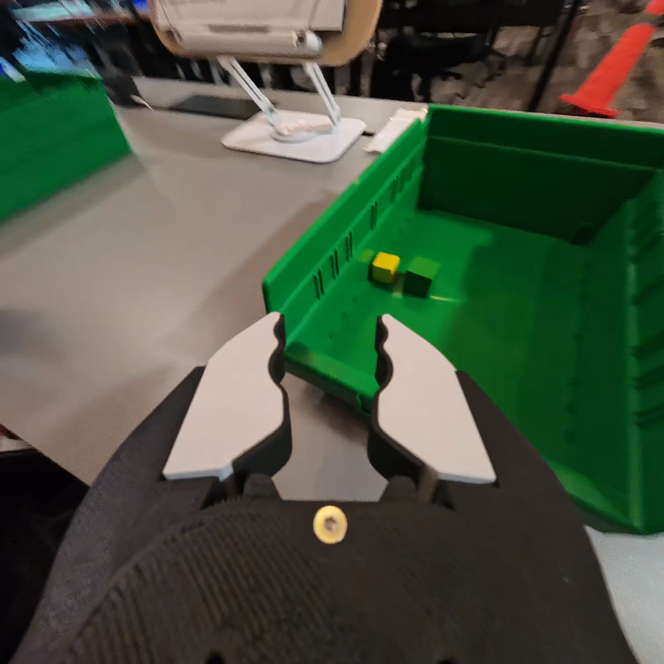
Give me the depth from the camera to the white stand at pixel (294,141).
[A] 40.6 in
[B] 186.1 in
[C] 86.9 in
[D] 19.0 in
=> [D]
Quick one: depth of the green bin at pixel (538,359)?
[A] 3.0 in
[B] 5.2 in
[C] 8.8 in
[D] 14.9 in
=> [C]
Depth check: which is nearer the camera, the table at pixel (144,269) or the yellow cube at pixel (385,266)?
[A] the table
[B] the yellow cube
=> [B]
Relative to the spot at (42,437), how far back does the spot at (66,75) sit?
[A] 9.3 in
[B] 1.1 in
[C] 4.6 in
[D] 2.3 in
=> [A]
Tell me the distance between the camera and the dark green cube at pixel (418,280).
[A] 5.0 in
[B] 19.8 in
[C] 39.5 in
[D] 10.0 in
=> [D]
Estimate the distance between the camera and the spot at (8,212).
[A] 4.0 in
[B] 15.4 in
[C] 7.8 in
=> [B]
